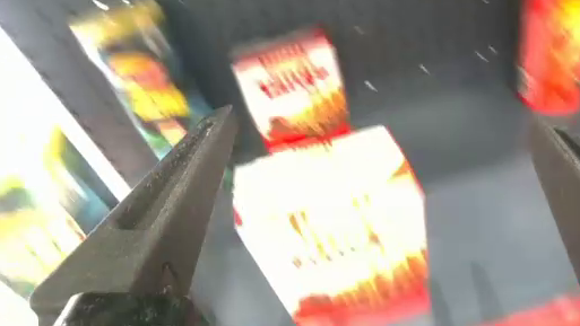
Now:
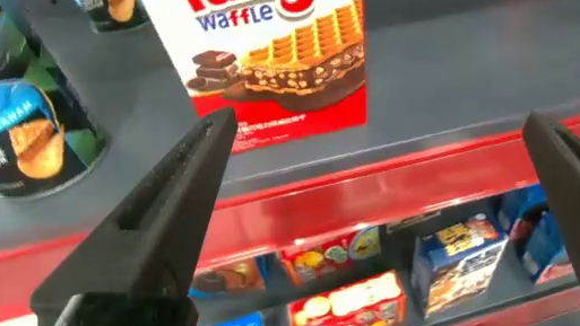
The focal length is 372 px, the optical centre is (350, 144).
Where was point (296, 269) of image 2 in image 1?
out of view
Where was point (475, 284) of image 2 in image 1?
out of view
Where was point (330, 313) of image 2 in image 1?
out of view
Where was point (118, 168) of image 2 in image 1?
out of view
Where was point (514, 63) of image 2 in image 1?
[553, 230]
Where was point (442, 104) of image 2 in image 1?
[492, 281]
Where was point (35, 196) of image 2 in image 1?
out of view
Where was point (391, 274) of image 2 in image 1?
out of view
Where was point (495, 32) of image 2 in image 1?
[532, 190]
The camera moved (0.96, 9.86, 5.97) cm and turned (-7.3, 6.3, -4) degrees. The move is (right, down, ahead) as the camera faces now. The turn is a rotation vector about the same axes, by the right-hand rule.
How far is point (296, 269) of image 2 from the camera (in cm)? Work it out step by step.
In image 1: out of view, so can't triangulate
Estimated depth ≈ 52.0 cm
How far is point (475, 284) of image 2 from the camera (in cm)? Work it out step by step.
In image 1: out of view, so can't triangulate
Estimated depth ≈ 48.4 cm
